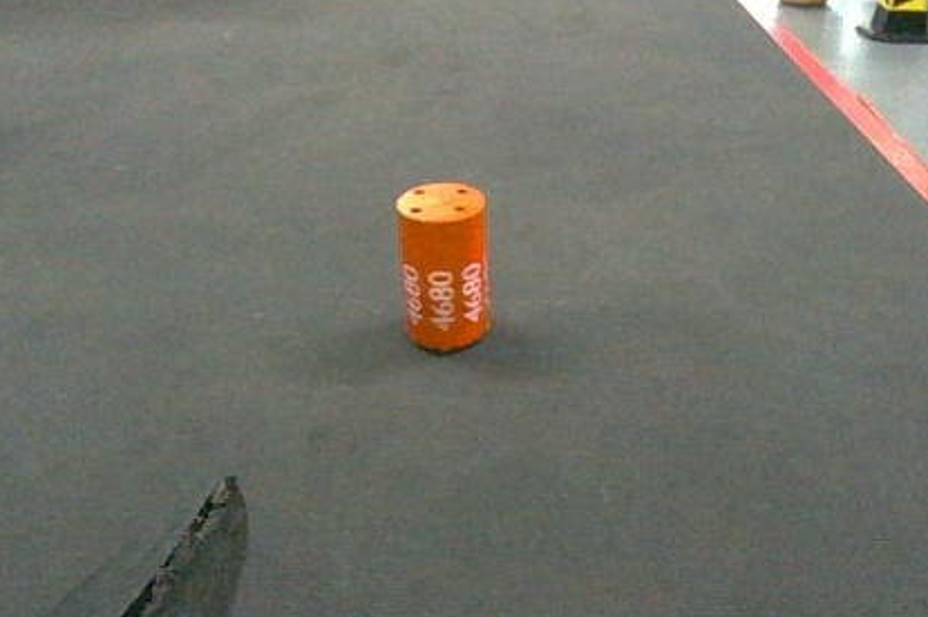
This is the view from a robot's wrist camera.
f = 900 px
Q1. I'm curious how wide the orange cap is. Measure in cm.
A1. About 4.3 cm

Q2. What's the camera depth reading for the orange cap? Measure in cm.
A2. About 44.2 cm

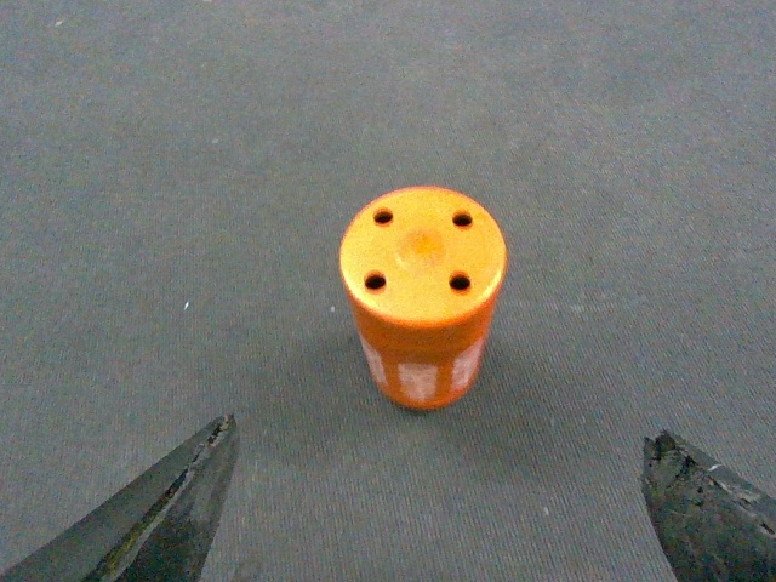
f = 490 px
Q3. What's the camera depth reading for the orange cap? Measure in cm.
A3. About 12.0 cm

